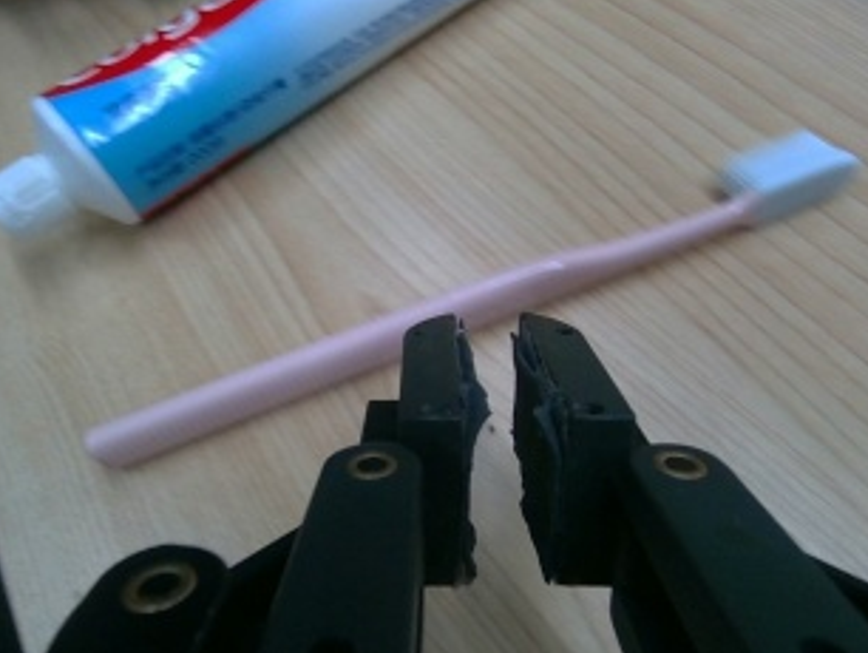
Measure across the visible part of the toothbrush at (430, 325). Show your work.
Actual size ≈ 18.8 cm
Edge pixels: (105, 463), (845, 151)
Size in the image = √((845 - 105)² + (463 - 151)²) = 803 px
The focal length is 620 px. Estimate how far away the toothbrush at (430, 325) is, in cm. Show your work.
Distance from the camera = focal length × actual size / size in the image = 620 × 18.8 / 803 = 14.5 cm
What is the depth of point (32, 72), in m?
0.218
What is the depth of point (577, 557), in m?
0.075
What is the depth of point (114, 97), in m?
0.151
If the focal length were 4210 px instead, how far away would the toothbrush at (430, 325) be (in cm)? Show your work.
Distance from the camera = focal length × actual size / size in the image = 4210 × 18.8 / 803 = 98.6 cm
